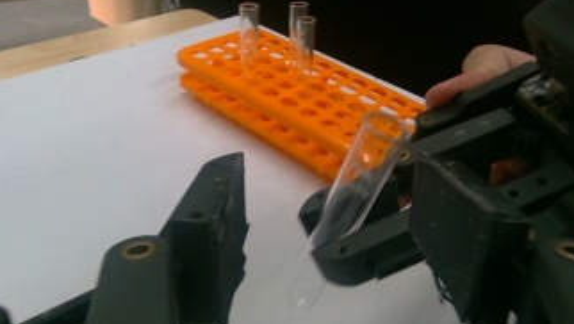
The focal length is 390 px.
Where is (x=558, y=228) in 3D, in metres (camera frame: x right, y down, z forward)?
(0.083, 0.021, 0.116)

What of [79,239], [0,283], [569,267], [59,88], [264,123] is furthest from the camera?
[59,88]

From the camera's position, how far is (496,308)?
0.245 feet

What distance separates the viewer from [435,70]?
3.456 feet

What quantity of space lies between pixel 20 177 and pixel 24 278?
0.094 metres

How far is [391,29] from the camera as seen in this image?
1094 mm

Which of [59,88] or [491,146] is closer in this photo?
[491,146]

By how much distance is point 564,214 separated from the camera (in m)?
0.118

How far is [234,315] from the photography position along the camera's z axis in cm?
23.1

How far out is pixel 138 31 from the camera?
56.4cm

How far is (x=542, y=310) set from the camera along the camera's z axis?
0.065 m

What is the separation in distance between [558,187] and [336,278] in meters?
0.079

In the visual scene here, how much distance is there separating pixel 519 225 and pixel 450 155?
8.6 centimetres

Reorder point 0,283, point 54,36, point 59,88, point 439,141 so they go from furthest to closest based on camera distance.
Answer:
point 54,36 > point 59,88 > point 0,283 > point 439,141

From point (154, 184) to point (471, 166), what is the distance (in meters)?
0.234

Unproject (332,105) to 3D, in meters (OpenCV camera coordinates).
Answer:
(0.041, -0.050, 0.349)

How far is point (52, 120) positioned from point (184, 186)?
0.473 feet

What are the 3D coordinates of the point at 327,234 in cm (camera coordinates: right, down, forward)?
(1.4, 2.6, 13.9)

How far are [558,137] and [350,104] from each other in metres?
0.231

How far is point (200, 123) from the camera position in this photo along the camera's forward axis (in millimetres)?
379

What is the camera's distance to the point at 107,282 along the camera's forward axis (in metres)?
0.064

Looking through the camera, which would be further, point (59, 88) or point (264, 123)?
point (59, 88)

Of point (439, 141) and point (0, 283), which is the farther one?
point (0, 283)
